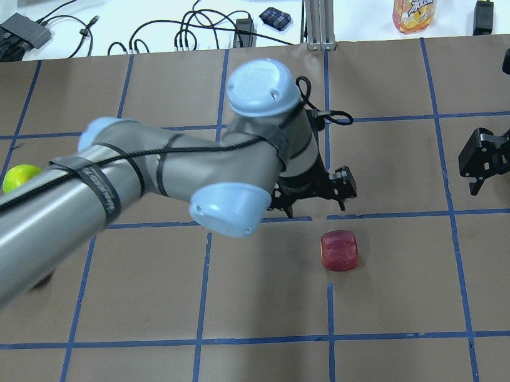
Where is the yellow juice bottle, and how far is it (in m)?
(409, 16), 1.139 m
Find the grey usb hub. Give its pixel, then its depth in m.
(30, 31), 1.226 m
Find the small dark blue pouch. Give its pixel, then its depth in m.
(279, 20), 1.204 m
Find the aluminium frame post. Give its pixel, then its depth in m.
(318, 14), 0.972 m
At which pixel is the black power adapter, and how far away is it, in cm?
(483, 11), 118.2 cm
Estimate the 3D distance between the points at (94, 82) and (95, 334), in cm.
62.6
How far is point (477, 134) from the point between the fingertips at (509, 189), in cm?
11.8
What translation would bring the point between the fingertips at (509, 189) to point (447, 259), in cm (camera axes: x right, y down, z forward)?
0.0, 11.3, 26.8
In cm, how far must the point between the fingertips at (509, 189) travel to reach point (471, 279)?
29.4
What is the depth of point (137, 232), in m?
0.89
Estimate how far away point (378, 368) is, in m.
0.76
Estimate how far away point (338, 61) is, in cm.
104.7
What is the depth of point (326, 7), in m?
0.95
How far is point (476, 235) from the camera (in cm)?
85.2
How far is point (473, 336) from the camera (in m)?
0.77
